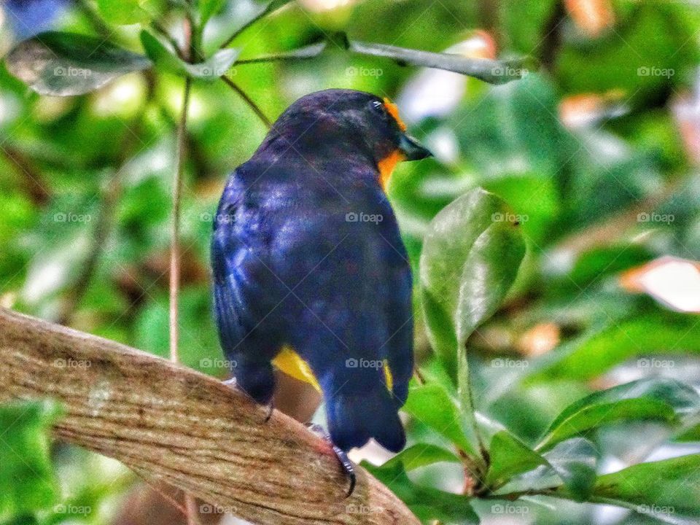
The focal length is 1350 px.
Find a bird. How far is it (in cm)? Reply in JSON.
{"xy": [321, 264], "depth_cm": 35.6}
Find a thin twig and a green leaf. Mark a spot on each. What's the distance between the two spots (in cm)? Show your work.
Thin twig: at (176, 228), depth ≈ 38.6 cm
Green leaf: at (467, 268), depth ≈ 36.0 cm
Difference in the image plane ≈ 8.1 cm
Depth difference = 38.6 - 36.0 = 2.6 cm
Straight-line distance = sqrt(difference in the image plane^2 + depth difference^2) = sqrt(8.1^2 + 2.6^2) = 8.5 cm
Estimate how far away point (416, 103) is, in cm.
40.3
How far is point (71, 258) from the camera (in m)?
0.387
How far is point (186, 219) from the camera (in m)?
0.389
